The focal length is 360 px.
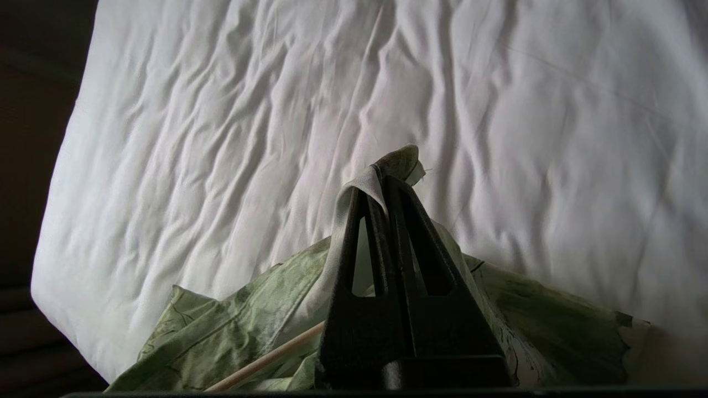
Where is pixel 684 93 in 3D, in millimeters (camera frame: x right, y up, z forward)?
(228, 74, 241)

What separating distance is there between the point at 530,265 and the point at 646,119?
5.20 inches

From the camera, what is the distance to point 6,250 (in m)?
1.149

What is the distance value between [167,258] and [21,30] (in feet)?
3.791

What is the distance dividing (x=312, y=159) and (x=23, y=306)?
139.1cm

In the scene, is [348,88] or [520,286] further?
[348,88]

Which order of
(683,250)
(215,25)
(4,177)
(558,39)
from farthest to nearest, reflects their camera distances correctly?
(4,177), (215,25), (558,39), (683,250)

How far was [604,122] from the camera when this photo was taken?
26.0 cm

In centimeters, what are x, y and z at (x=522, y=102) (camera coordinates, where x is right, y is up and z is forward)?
(13.7, 8.0, 28.8)

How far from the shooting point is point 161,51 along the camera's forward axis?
1.717 feet

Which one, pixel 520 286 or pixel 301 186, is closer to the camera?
pixel 520 286

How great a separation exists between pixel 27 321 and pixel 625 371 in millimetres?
1611

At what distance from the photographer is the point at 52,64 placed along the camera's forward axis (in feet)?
3.792

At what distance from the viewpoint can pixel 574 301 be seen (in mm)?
247

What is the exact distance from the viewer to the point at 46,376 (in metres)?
1.208

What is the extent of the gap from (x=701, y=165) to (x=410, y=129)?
0.210 m

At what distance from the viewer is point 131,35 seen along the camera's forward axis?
55.8cm

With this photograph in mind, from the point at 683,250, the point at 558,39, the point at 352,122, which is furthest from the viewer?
the point at 352,122

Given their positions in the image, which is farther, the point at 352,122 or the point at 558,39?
the point at 352,122

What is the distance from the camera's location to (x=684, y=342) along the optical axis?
0.226 m

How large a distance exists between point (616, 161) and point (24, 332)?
1641 mm

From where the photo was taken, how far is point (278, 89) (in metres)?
0.414

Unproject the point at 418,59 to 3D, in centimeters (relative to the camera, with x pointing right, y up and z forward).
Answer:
(6.1, 13.6, 33.9)
